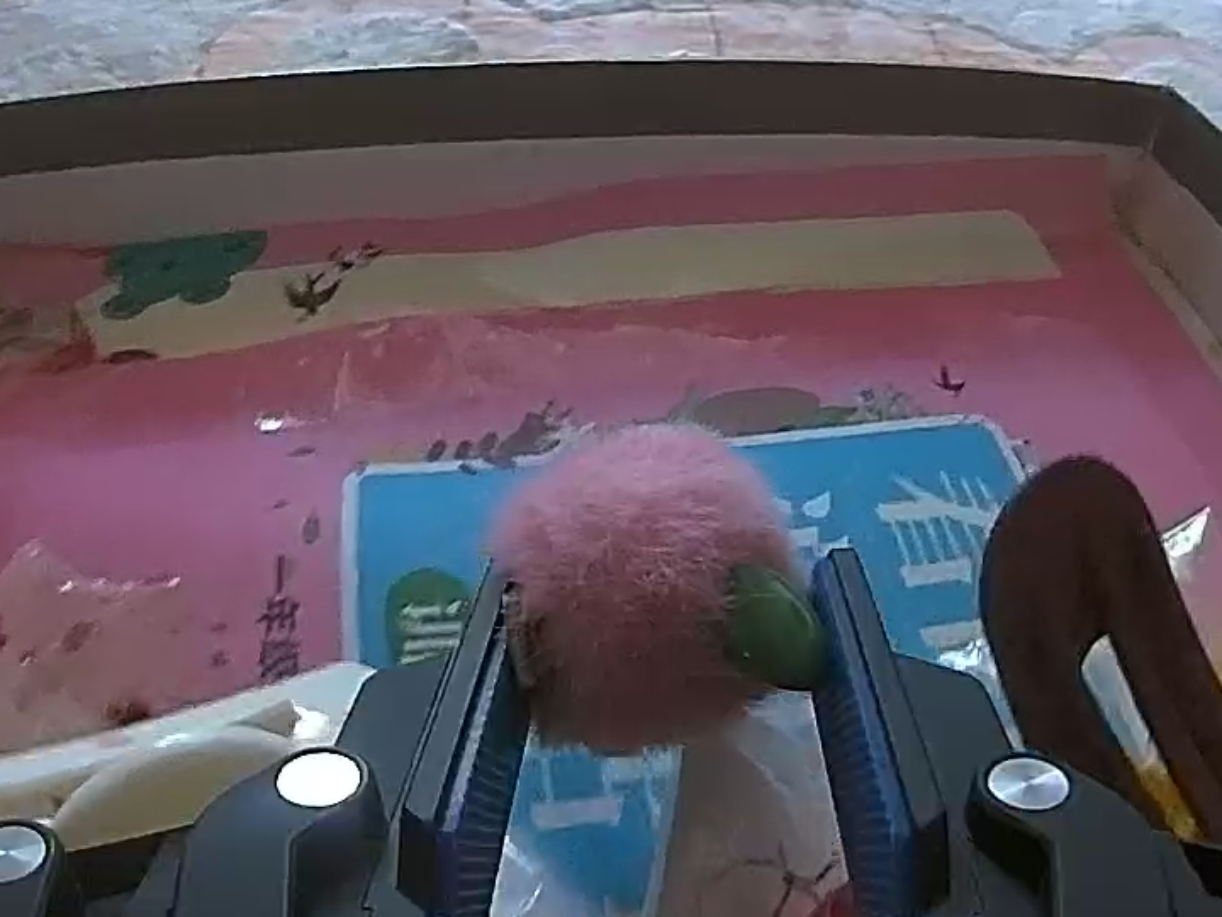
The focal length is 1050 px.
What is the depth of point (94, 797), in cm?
8.1
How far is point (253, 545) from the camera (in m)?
0.159
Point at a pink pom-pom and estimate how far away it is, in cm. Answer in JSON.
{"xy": [616, 544], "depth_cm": 10.2}
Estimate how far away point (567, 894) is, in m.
0.119
